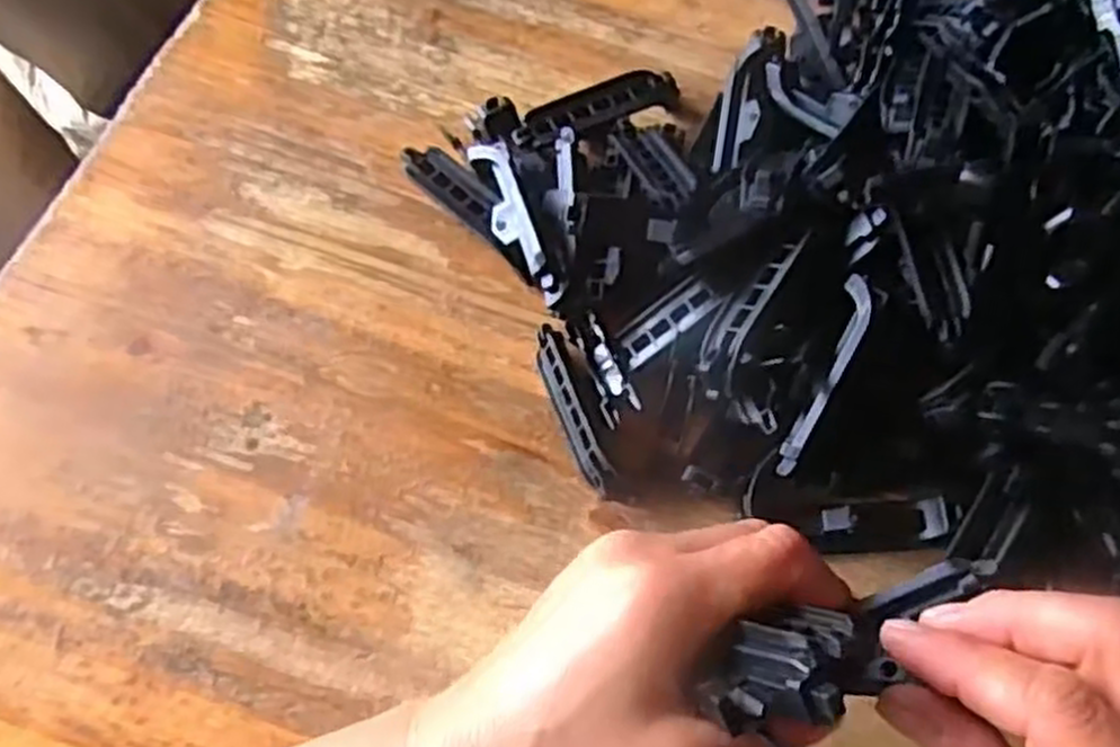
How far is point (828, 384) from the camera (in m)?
0.312
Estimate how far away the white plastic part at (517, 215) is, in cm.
34.6
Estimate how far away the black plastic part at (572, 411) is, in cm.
33.5
